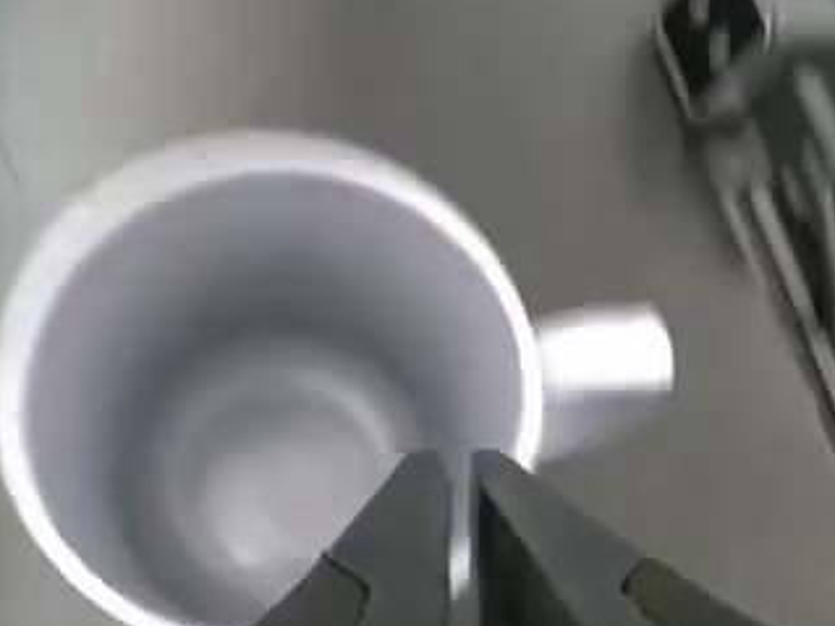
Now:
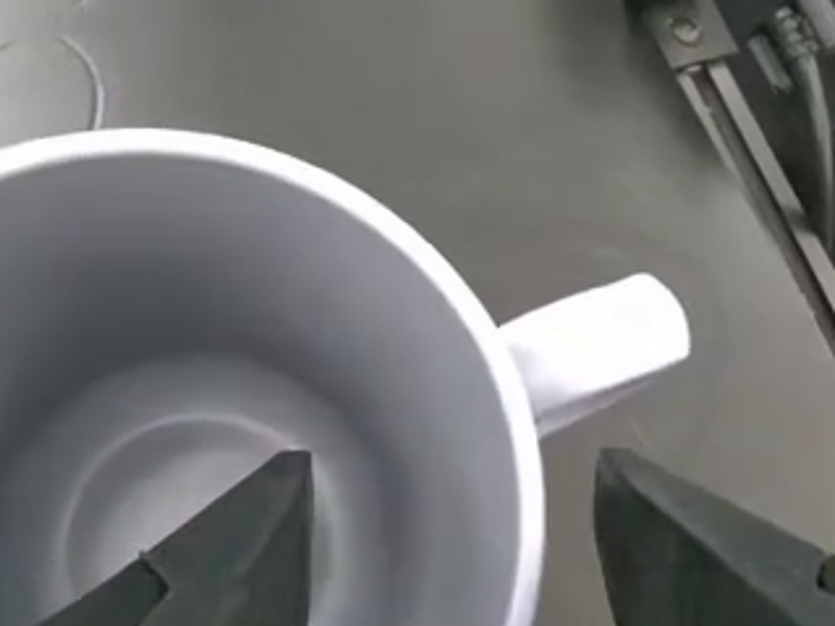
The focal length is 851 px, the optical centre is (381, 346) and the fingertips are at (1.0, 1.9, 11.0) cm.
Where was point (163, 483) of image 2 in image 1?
[253, 448]
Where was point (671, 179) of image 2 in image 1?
[708, 280]
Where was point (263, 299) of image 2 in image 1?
[356, 307]
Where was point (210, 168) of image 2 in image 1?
[336, 190]
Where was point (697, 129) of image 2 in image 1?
[733, 244]
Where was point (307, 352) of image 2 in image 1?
[384, 342]
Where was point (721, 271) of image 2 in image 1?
[740, 356]
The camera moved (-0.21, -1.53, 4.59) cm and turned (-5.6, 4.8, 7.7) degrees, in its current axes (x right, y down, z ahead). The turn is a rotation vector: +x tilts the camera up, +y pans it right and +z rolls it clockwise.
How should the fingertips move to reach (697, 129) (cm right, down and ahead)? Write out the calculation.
Same point in image 1: (733, 244)
Lens distortion: small
With the camera's turn undone = (733, 244) rotated by (5.6, -4.8, -7.7) degrees = (636, 122)
Shift in x = 636 - 697 = -61 px
Pixels from centre = 636 - 381 = 255 px
Depth = (focal length * move right - pixels from centre * move ahead) / shift = (851 * (-0.21) - 255 * 4.59) / (-61) = (-178.71 - 1170.45) / (-61) = -1349.16 / (-61) = 22.1 cm
Right of the camera = (x - centre x) * depth / focal length = (697 - 381) * 22.1 / 851 = 8.2 cm
Down from the camera = (y - centre y) * depth / focal length = (129 - 346) * 22.1 / 851 = -5.6 cm
From the fingertips = (right, down, depth) - fingertips = (8.2, -5.6, 22.1) - (1.0, 1.9, 11.0) = (7.2, -7.5, 11.1) cm
Between the fingers? no
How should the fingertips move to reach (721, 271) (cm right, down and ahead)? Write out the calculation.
Same point in image 1: (740, 356)
Lens distortion: small
With the camera's turn undone = (740, 356) rotated by (5.6, -4.8, -7.7) degrees = (653, 231)
Shift in x = 653 - 721 = -68 px
Pixels from centre = 653 - 381 = 272 px
Depth = (focal length * move right - pixels from centre * move ahead) / shift = (851 * (-0.21) - 272 * 4.59) / (-68) = (-178.71 - 1248.48) / (-68) = -1427.19 / (-68) = 21.0 cm
Right of the camera = (x - centre x) * depth / focal length = (721 - 381) * 21.0 / 851 = 8.4 cm
Down from the camera = (y - centre y) * depth / focal length = (271 - 346) * 21.0 / 851 = -1.9 cm
From the fingertips = (right, down, depth) - fingertips = (8.4, -1.9, 21.0) - (1.0, 1.9, 11.0) = (7.4, -3.8, 10.0) cm
Between the fingers? no
